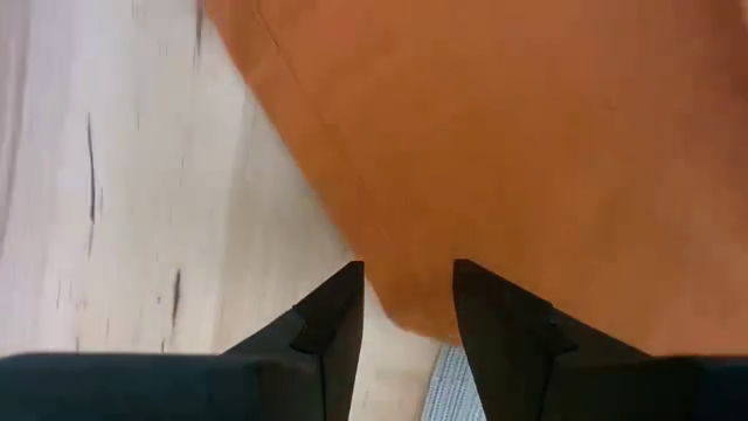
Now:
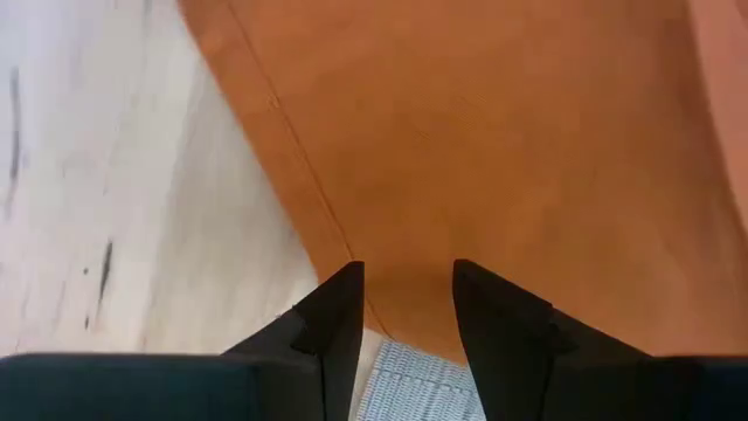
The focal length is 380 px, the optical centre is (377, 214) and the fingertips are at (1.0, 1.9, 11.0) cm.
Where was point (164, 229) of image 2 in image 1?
[225, 252]
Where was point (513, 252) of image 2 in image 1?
[569, 250]
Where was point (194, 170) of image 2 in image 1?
[249, 189]
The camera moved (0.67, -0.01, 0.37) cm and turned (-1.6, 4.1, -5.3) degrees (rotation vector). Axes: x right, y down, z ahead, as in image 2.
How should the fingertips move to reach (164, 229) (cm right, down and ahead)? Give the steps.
Same point in image 1: (225, 252)
Lens distortion: small, but the parallax is too slight for a reliable depth
Estimated depth ≈ 11.5 cm
Right of the camera = (x − centre x) × depth / focal length = (164 − 377) × 11.5 / 380 = -6.4 cm
Down from the camera = (y − centre y) × depth / focal length = (229 − 214) × 11.5 / 380 = 0.5 cm
From the fingertips = (right, down, depth) − fingertips = (-6.4, 0.5, 11.5) − (1.0, 1.9, 11.0) = (-7.4, -1.4, 0.5) cm
Between the fingers? no
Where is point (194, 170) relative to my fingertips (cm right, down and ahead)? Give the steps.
Same point in image 1: (249, 189)
Lens distortion: small
Corrected for the turn = (249, 189) rotated by (1.6, -4.1, 5.3) degrees = (221, 164)
Disparity in x = 221 − 194 = 27 px
Pixels from centre = 221 − 377 = -156 px
Depth = (focal length × move right − pixels from centre × move ahead) / disparity = (380 × 0.67 − (-156) × 0.37) / 27 = (254.6 − (-57.72)) / 27 = 312.32 / 27 = 11.6 cm
Right of the camera = (x − centre x) × depth / focal length = (194 − 377) × 11.6 / 380 = -5.6 cm
Down from the camera = (y − centre y) × depth / focal length = (170 − 214) × 11.6 / 380 = -1.3 cm
From the fingertips = (right, down, depth) − fingertips = (-5.6, -1.3, 11.6) − (1.0, 1.9, 11.0) = (-6.6, -3.2, 0.6) cm
Between the fingers? no
